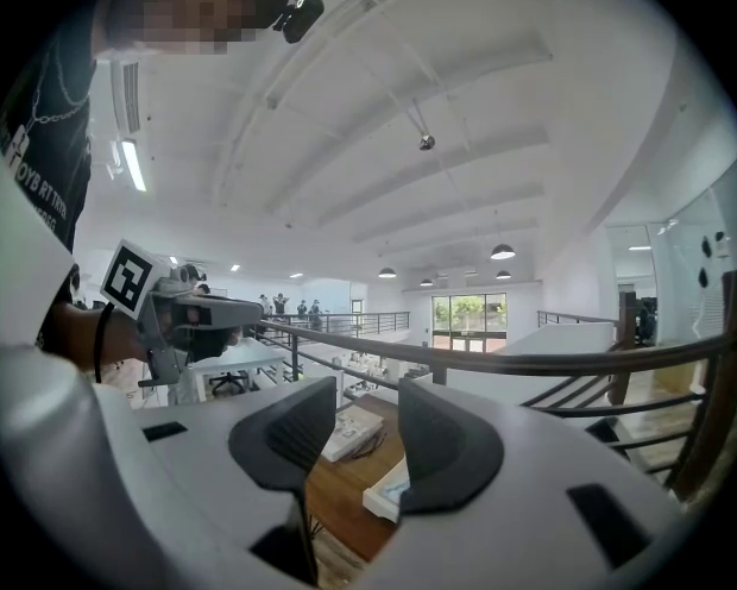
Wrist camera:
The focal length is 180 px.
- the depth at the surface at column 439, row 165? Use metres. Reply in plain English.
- About 2.9 m.
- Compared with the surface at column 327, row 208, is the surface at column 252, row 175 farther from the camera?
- Nope.
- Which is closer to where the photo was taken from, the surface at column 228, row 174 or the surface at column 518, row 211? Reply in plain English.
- That would be the surface at column 228, row 174.
